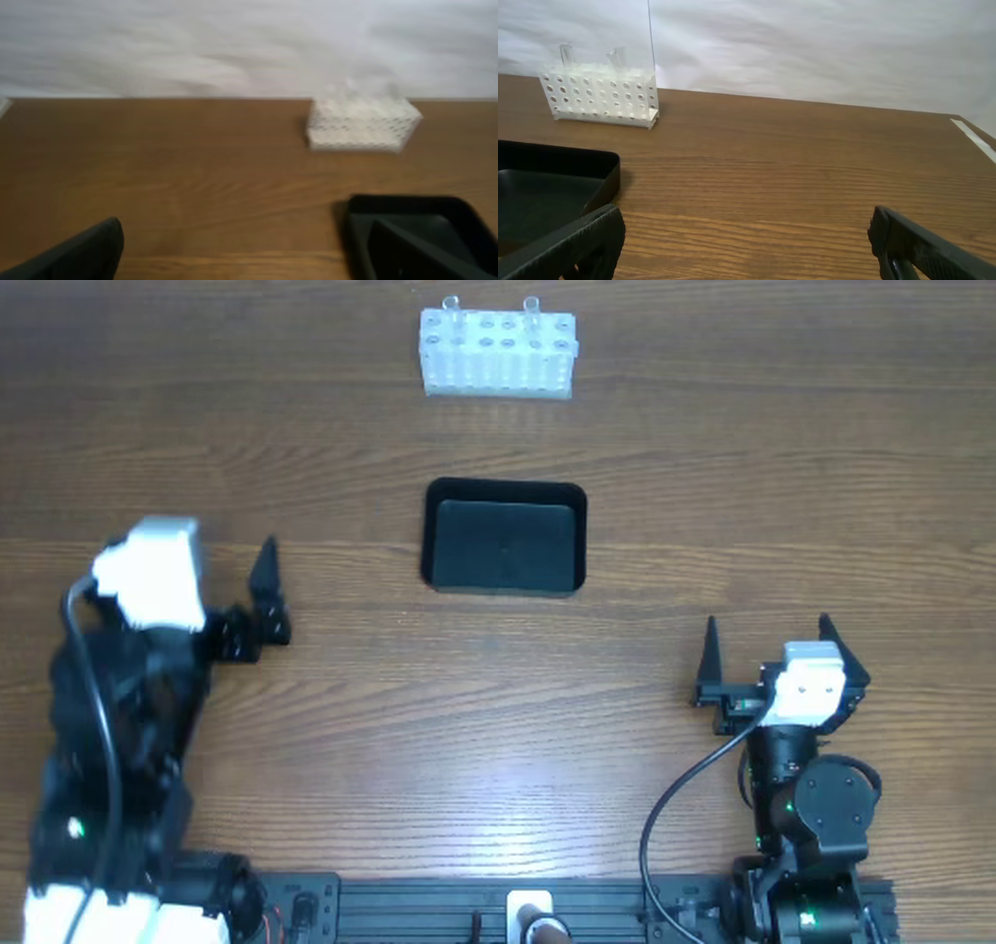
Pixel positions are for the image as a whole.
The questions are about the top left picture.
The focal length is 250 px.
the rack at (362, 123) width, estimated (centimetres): 10.3
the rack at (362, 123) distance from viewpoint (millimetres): 450
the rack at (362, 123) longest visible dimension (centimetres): 19.8
